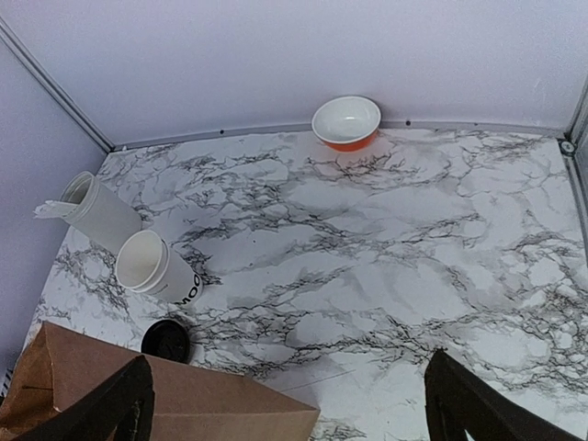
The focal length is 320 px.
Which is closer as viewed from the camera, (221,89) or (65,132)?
(221,89)

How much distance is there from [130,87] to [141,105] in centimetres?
5.6

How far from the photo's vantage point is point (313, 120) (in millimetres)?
530

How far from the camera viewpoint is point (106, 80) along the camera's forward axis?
0.63 m

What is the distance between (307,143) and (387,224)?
22.9cm

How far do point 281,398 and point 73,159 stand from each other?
0.85 m

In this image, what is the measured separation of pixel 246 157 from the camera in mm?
617

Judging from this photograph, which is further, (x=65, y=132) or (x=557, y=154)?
(x=65, y=132)

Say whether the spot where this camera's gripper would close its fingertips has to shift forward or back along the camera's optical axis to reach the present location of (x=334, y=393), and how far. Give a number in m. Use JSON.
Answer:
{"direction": "forward", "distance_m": 0.256}

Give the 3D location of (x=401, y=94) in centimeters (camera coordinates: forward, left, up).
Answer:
(50.3, -20.3, 21.7)

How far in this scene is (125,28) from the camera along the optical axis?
0.49 metres

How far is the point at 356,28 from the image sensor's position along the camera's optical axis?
0.42 metres

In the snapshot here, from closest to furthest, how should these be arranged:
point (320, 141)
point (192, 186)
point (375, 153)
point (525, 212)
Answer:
point (525, 212) → point (375, 153) → point (320, 141) → point (192, 186)

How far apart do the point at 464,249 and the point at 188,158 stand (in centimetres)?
57.6

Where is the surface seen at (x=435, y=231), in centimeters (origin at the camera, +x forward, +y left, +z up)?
(41.7, -21.1, -1.9)

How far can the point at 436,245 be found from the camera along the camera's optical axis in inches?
15.96

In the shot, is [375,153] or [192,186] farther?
[192,186]

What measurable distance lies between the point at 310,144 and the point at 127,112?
504mm

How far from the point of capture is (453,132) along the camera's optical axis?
49.2 centimetres

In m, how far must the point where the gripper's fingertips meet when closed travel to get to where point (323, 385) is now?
0.31

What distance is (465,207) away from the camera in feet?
1.37

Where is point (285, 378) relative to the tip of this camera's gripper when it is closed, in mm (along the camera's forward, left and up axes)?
(286, 2, -158)

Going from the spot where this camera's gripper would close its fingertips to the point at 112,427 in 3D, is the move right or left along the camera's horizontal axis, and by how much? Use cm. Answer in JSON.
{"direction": "left", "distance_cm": 4.8}

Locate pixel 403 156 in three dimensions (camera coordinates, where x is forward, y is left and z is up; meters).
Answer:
(0.500, -0.197, 0.102)

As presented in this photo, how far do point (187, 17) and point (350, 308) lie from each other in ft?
1.76

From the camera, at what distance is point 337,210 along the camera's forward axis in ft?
1.60

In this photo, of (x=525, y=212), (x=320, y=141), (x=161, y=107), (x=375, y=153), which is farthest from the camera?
(x=161, y=107)
